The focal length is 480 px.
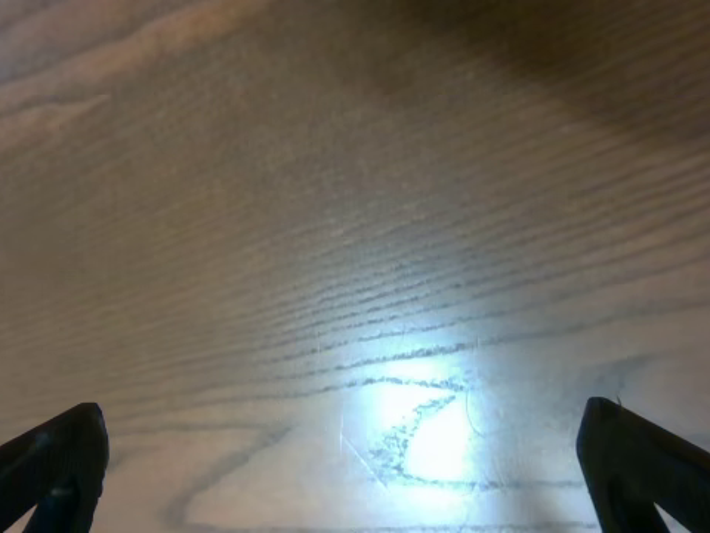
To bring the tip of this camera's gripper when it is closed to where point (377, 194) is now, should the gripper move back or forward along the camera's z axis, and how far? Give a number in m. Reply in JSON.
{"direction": "forward", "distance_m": 0.109}

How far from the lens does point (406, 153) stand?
19.7 cm

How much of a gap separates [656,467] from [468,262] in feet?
0.427

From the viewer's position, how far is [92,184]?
0.238 m

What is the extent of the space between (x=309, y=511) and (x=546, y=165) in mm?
204

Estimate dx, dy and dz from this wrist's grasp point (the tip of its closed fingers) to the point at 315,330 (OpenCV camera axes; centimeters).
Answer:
(-1.5, -0.4, 13.1)

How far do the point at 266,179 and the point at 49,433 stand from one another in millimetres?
153

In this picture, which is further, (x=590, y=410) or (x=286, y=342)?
(x=286, y=342)

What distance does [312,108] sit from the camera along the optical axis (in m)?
0.202

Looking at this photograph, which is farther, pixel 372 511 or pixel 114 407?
pixel 114 407

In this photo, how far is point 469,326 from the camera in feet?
0.679

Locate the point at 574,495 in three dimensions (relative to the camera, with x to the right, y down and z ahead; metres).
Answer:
(0.096, 0.100, 0.213)

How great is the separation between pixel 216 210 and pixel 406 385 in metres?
0.120

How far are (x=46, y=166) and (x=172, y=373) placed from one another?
12.7cm

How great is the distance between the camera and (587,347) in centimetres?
19.7

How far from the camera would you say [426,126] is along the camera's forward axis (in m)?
0.192

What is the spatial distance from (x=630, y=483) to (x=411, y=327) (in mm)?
134

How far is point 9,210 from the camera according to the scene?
0.839 feet

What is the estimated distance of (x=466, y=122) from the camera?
0.188 m

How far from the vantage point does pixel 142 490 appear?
0.915 feet

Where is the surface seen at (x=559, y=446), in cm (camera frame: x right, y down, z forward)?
(8.8, 7.7, 20.9)

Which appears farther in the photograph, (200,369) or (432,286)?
(200,369)

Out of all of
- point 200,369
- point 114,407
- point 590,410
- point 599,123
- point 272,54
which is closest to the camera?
point 590,410

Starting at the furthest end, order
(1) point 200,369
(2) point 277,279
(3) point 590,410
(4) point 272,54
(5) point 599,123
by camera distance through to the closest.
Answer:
1. (1) point 200,369
2. (2) point 277,279
3. (4) point 272,54
4. (5) point 599,123
5. (3) point 590,410

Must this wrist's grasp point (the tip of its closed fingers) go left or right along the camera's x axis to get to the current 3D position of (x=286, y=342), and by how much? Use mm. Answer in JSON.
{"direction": "left", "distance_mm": 30}

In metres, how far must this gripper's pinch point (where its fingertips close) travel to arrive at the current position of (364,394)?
0.135

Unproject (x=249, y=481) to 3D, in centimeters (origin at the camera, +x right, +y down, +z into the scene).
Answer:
(-5.7, 11.6, 25.7)
